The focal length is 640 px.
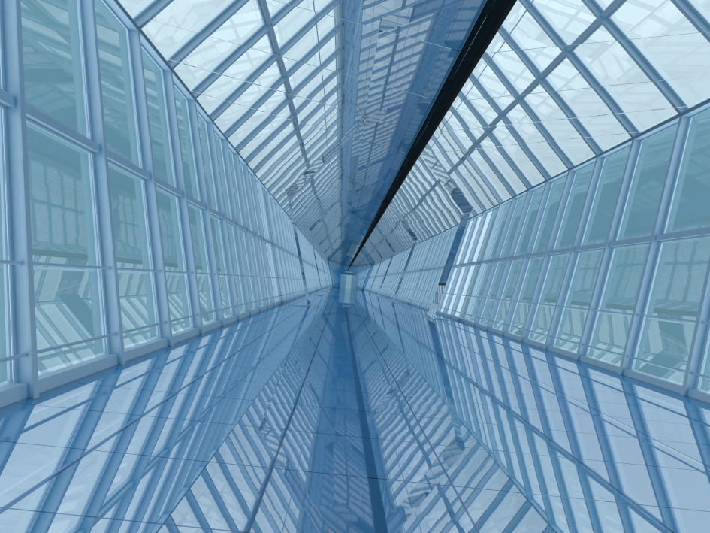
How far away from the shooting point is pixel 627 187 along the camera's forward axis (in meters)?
13.4

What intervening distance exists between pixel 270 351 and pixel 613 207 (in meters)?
27.6

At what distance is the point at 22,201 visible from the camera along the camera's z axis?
17.0ft

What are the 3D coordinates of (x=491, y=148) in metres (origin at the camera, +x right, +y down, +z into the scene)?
(2.78, -2.32, 12.82)

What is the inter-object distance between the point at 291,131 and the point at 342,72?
17.5 ft

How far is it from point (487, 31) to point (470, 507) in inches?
179

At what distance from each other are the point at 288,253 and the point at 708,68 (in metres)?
19.0

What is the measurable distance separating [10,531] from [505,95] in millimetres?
7493

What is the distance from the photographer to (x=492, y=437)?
5.41 metres

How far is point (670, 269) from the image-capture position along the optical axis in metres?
32.5

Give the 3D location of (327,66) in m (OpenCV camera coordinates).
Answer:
(-0.38, -2.70, 8.50)

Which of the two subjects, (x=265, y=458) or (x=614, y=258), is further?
(x=614, y=258)

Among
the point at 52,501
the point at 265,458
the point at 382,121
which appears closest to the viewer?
the point at 52,501

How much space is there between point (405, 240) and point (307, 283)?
7.21m

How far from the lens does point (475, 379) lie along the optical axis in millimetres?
8838

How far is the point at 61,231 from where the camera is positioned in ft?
95.3

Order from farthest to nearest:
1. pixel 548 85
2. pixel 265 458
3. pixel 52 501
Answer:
pixel 548 85, pixel 265 458, pixel 52 501

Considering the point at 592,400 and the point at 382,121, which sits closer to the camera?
the point at 592,400

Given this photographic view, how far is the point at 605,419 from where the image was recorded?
6791 millimetres

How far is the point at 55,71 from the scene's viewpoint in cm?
3430

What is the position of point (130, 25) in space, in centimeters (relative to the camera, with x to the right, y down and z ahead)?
(-342, -353, 902)

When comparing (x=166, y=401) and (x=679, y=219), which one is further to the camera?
(x=679, y=219)

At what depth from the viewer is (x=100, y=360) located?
666cm
